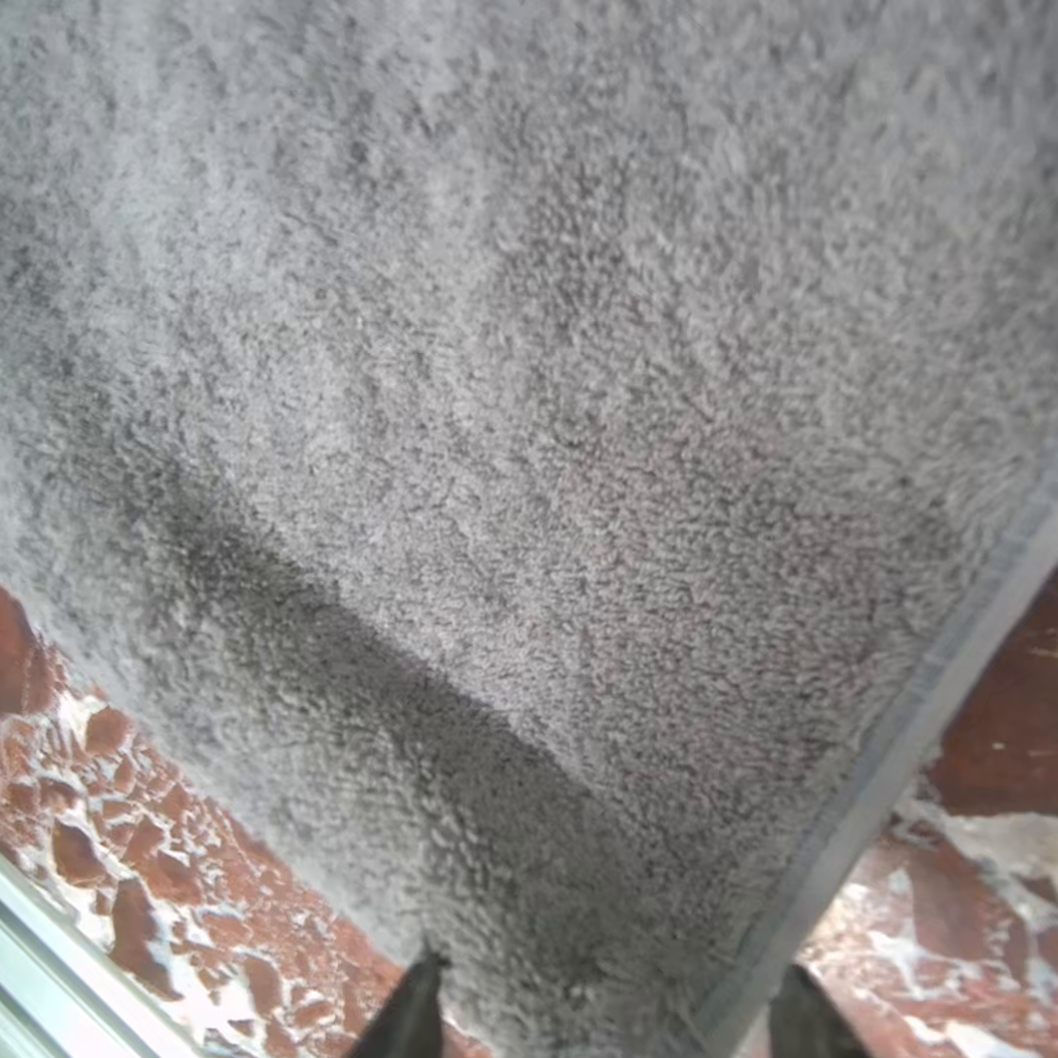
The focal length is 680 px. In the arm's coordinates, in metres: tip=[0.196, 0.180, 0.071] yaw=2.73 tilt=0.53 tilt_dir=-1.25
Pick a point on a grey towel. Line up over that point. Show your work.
Grey towel: at (485, 378)
Going straight down, the gripper lands at: (692, 823)
Gap right in the picture ≈ -0.028 m
Gap up in the picture ≈ 0.085 m
Picture right, in the arm's axes = (cos(yaw), sin(yaw)) = (cos(2.73), sin(2.73)) = (-0.916, 0.400)
Picture up, in the arm's axes = (-sin(yaw), cos(yaw)) = (-0.400, -0.916)
Move = gap right × picture right + gap up × picture up = -0.028 × (-0.916, 0.400) + 0.085 × (-0.400, -0.916) = (-0.008, -0.089) m
New position = tip + move = (0.196, 0.180) + (-0.008, -0.089) = (0.188, 0.091) m
Distance to move = √((-0.008)² + (-0.089)²) = 0.089 m
Lined up before moving (within 0.02 m)? 0.089 ≥ 0.02, so no
